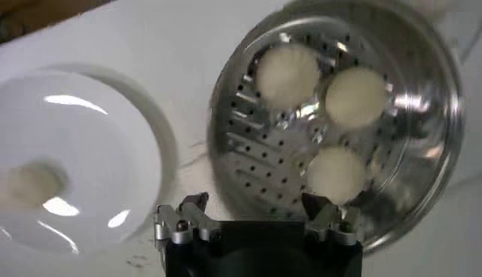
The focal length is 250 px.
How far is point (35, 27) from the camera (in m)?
1.025
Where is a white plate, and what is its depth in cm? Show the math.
Location: (72, 125)
Edges: (80, 75), (80, 253)
Size in the image = 253 - 75 = 178 px
Real size ≈ 32.6 cm
Distance from the camera = focal length × real size / size in the image = 250 × 32.6 / 178 = 45.8 cm
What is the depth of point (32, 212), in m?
0.443
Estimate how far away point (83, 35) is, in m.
0.408
